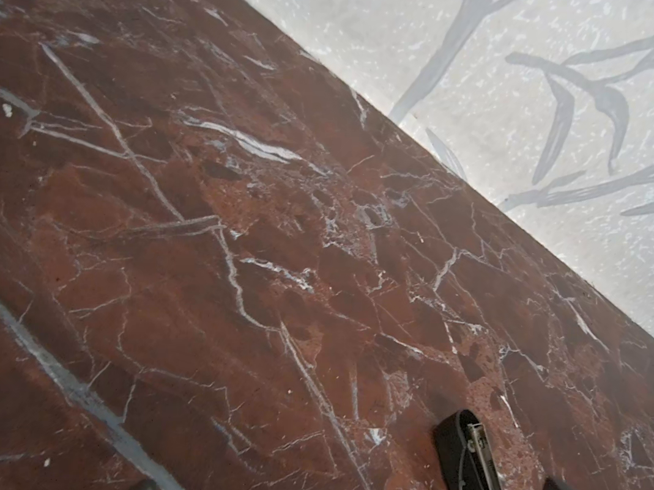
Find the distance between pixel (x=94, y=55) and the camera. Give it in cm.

about 30.2 cm

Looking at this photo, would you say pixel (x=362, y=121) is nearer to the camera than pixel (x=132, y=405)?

no

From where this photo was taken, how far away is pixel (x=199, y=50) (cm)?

about 37.1 cm

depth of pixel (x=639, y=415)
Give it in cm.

about 47.0 cm

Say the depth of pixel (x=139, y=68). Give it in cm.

about 31.9 cm

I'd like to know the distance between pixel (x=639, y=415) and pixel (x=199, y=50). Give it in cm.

about 60.9 cm

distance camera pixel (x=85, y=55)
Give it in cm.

about 29.8 cm

